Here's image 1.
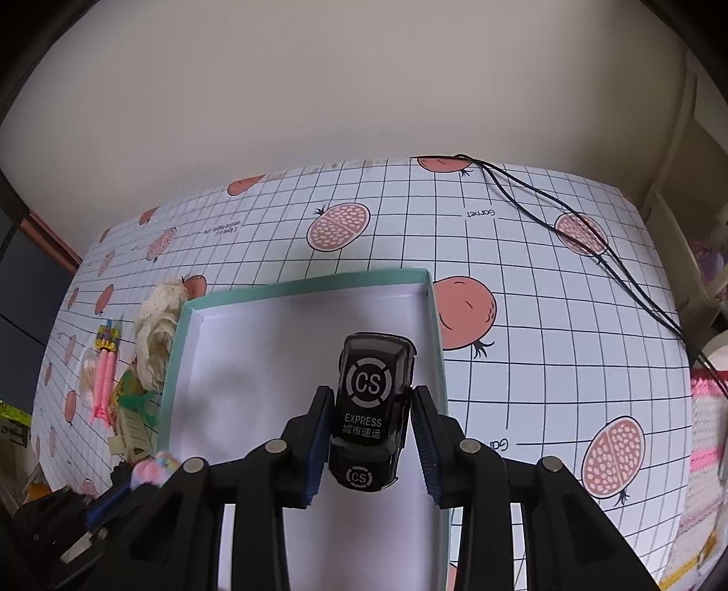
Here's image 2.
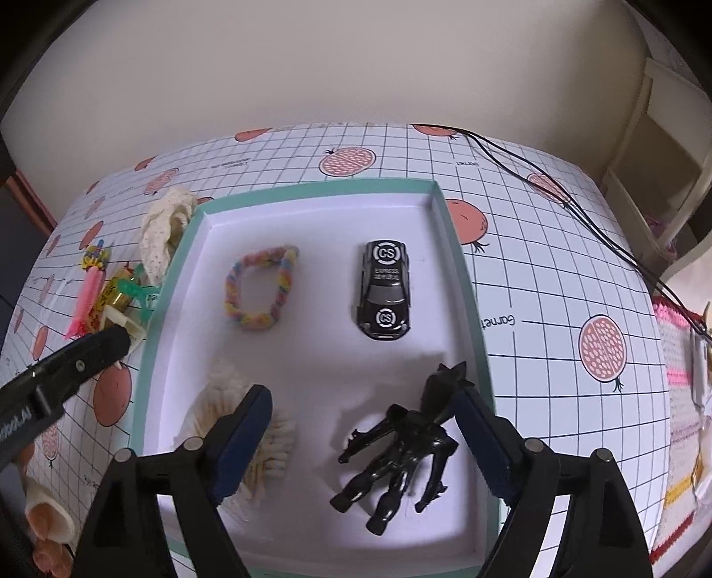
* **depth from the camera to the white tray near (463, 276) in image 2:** 18.1 cm
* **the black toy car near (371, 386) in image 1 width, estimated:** 3.0 cm
